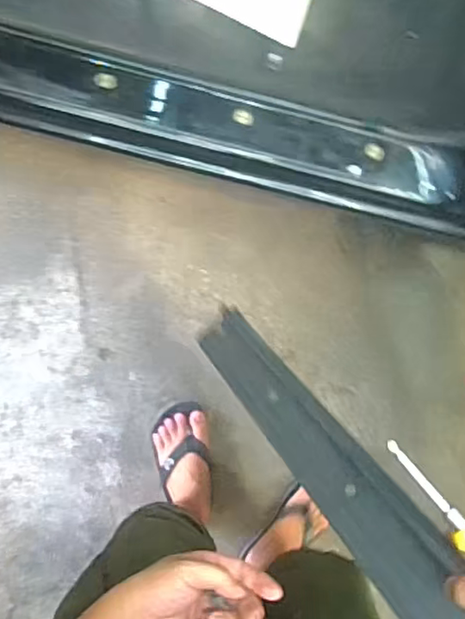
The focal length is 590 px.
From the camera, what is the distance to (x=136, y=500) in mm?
1247

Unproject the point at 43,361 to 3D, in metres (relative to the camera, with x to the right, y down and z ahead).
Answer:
(-0.402, 0.117, 1.247)

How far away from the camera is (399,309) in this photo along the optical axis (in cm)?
134.4

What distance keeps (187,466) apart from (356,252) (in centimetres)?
60.1

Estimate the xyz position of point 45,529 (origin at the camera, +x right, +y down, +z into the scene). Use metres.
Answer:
(-0.408, 0.484, 1.240)

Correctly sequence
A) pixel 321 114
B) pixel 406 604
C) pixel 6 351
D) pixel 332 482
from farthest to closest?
pixel 6 351 > pixel 321 114 > pixel 332 482 > pixel 406 604

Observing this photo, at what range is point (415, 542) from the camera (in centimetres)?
52.9

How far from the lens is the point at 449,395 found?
132.8 centimetres

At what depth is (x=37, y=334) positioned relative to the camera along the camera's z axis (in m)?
1.246

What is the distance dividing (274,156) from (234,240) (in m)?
0.426

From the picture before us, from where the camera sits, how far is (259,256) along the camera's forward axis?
1.285m

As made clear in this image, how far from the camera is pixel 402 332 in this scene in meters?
1.347

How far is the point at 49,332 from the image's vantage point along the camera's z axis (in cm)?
124.8

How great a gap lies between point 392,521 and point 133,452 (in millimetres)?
805

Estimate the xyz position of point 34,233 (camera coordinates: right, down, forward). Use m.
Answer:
(-0.411, -0.151, 1.247)

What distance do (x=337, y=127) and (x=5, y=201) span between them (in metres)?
0.742

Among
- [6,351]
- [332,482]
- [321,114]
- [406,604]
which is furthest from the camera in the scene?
[6,351]

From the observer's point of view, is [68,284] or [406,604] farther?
[68,284]

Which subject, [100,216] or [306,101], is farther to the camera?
[100,216]

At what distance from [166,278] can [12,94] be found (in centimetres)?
50.1

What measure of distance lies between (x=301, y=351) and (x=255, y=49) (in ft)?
2.263

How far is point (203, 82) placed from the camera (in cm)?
80.2
